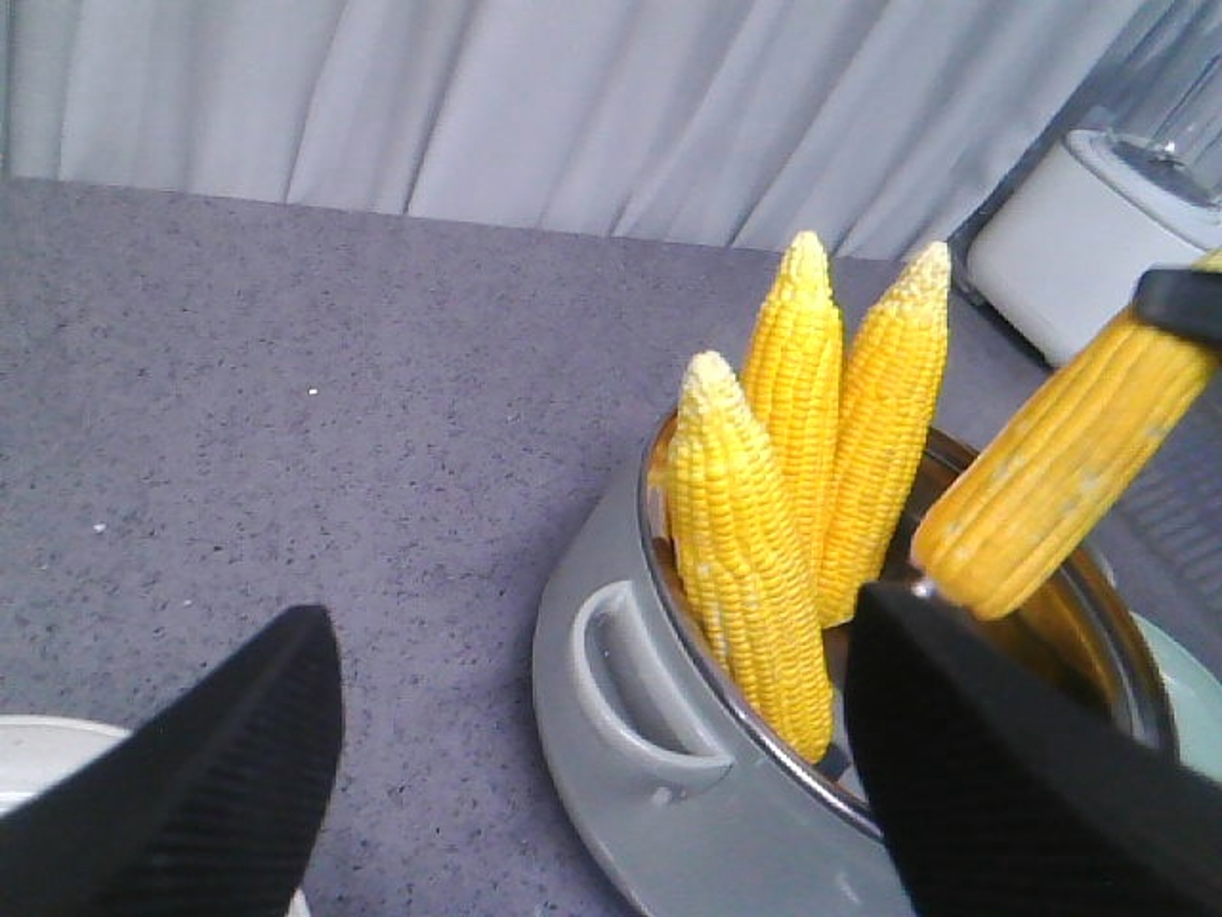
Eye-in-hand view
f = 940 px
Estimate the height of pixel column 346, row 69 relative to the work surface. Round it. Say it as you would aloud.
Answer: Ten centimetres.
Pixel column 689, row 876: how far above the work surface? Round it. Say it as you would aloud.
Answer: Seven centimetres.
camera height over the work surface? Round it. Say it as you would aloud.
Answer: Thirty-seven centimetres.
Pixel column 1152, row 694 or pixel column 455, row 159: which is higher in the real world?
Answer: Pixel column 1152, row 694.
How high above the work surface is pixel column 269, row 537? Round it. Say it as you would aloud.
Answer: Zero centimetres.
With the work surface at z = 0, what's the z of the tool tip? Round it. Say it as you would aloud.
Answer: Twenty-seven centimetres.
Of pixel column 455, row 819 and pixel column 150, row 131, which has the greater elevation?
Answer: Pixel column 150, row 131.
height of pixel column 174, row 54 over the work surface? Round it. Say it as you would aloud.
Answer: Nine centimetres.
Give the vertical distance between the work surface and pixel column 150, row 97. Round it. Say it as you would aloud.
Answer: Six centimetres.
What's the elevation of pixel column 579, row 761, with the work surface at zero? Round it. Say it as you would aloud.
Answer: Five centimetres.
